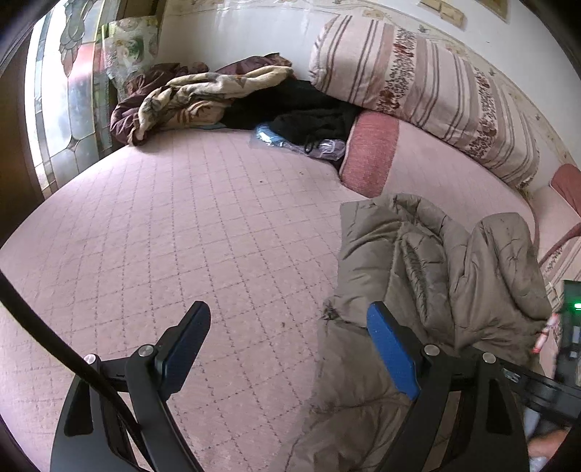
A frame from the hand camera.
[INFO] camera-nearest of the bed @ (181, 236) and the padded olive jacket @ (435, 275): the padded olive jacket
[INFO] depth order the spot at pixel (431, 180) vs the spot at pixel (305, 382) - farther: the spot at pixel (431, 180)
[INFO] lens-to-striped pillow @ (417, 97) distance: 40 cm
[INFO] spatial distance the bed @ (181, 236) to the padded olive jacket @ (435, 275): 32 cm
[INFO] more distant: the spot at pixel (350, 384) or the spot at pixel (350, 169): the spot at pixel (350, 169)
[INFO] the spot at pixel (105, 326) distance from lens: 16 cm
